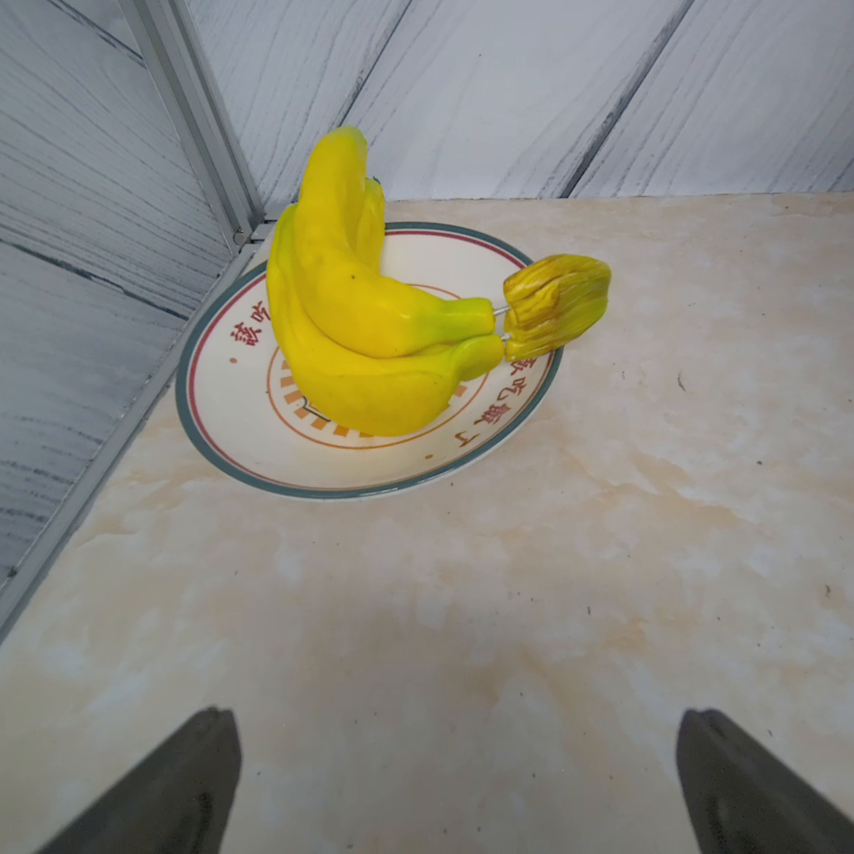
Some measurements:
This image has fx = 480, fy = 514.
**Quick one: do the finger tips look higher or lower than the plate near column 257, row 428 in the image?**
Lower

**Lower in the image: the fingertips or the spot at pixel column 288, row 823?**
The spot at pixel column 288, row 823

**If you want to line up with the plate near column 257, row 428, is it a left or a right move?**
Left

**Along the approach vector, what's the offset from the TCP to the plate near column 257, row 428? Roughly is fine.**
15 centimeters

